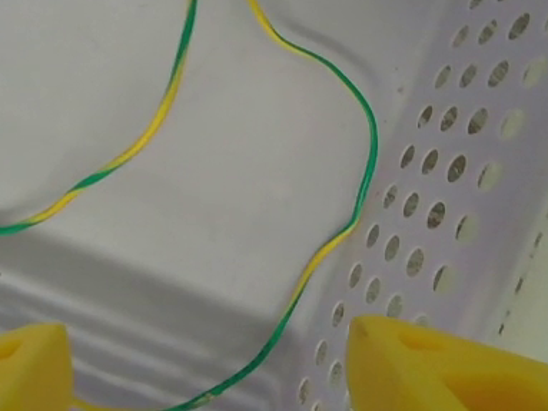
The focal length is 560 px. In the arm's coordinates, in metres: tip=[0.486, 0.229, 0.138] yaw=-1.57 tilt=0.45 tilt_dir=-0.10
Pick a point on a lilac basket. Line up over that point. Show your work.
Lilac basket: at (487, 76)
Going straight down, the gripper lands at: (191, 230)
Gap right in the image ≈ 0.084 m
Gap up in the image ≈ 0.050 m
Image right, in the arm's axes = (cos(yaw), sin(yaw)) = (cos(-1.57), sin(-1.57)) = (0.001, -1.000)
Image up, in the arm's axes = (-sin(yaw), cos(yaw)) = (1.000, 0.001)
Move = gap right × image right + gap up × image up = 0.084 × (0.001, -1.000) + 0.050 × (1.000, 0.001) = (0.050, -0.084) m
New position = tip + move = (0.486, 0.229) + (0.050, -0.084) = (0.536, 0.145) m
Length of the move = √(0.050² + (-0.084)²) = 0.098 m
Lined up before moving (within 0.02 m)? 0.098 ≥ 0.02, so no
